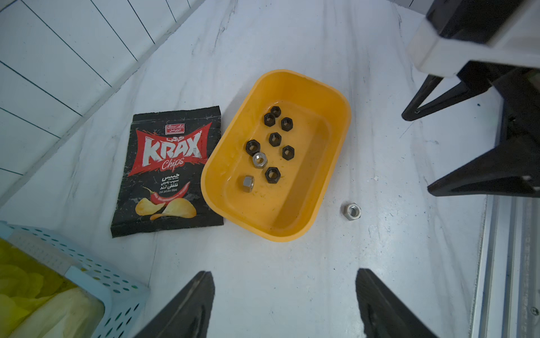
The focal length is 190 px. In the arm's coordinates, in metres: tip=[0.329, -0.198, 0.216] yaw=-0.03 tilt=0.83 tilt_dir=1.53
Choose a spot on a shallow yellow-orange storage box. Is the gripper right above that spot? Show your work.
Shallow yellow-orange storage box: pixel (292, 216)
Going straight down, the gripper lands at: (275, 256)
Offset right in the picture ≈ 0.028 m
Offset up in the picture ≈ 0.055 m
Picture right, in the arm's axes = (cos(yaw), sin(yaw)) = (cos(-0.03), sin(-0.03)) = (1.000, -0.030)
Picture up, in the arm's axes = (-sin(yaw), cos(yaw)) = (0.030, 1.000)
Move = offset right × picture right + offset up × picture up = 0.028 × (1.000, -0.030) + 0.055 × (0.030, 1.000) = (0.030, 0.054) m
Goal = tip + move = (0.329, -0.198) + (0.030, 0.054) = (0.359, -0.144) m
Length of the move = √(0.030² + 0.054²) = 0.062 m
Lined up (within 0.02 m)? 0.062 ≥ 0.02, so no
